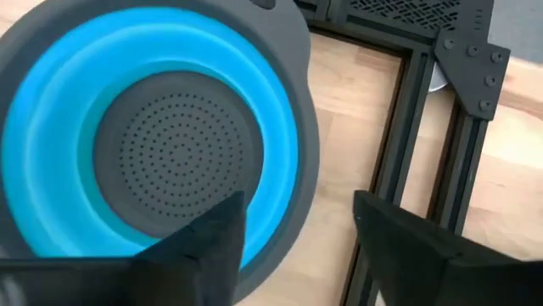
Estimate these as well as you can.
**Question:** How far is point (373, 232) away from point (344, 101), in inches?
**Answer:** approximately 6.4 inches

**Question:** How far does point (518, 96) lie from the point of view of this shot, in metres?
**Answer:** approximately 0.227 metres

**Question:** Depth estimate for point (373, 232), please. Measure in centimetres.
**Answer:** approximately 9.3 centimetres

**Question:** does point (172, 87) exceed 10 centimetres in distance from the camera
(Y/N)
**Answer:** Y

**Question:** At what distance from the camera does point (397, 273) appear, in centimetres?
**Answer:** approximately 7.9 centimetres

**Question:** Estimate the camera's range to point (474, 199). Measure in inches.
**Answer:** approximately 8.8 inches

